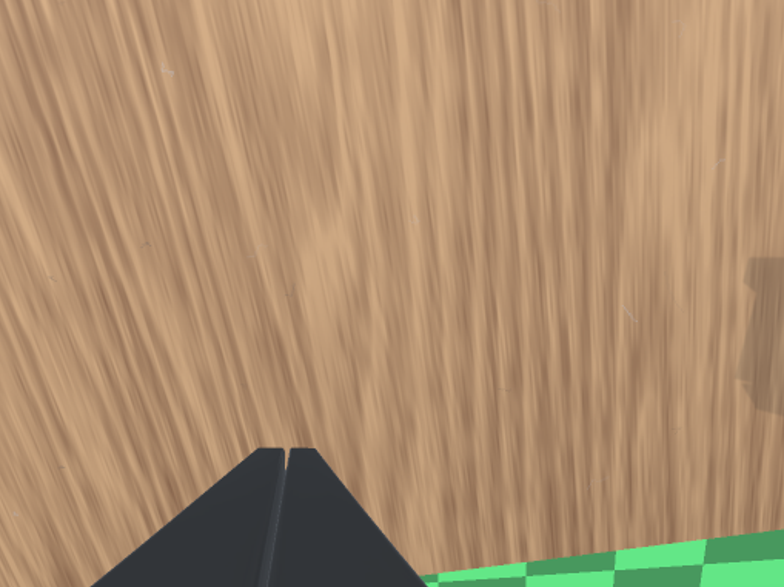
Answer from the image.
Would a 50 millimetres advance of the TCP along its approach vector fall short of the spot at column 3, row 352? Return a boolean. true
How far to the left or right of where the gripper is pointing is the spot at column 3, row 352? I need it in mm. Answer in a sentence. The off-center distance of the spot at column 3, row 352 from the gripper centerline is 79 millimetres left.
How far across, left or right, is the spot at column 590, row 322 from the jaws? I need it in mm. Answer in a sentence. The TCP must translate sideways to align with the spot at column 590, row 322, by 63 millimetres right.
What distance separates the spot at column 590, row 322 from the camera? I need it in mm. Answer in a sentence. Looking through the camera, the spot at column 590, row 322 is about 219 millimetres away.
